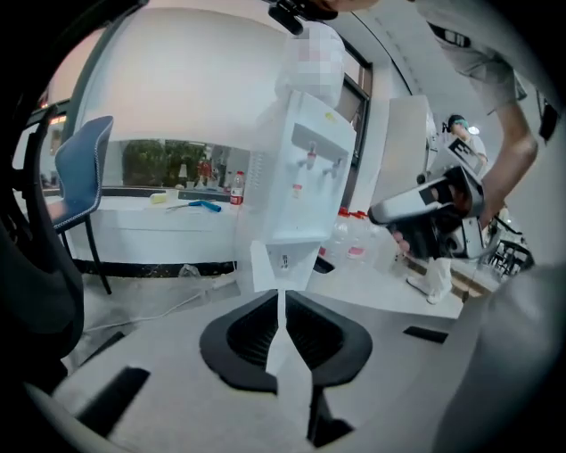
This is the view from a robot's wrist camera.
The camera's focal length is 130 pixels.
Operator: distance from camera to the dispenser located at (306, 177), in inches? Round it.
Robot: 16 in
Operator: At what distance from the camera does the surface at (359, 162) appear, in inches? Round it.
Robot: 53 in
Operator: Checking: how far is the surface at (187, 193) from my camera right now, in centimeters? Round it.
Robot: 76 cm
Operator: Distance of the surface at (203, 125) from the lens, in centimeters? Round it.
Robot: 69 cm
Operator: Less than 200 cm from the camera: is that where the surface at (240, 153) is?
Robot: Yes
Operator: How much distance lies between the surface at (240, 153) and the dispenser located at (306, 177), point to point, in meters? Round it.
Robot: 0.81 m
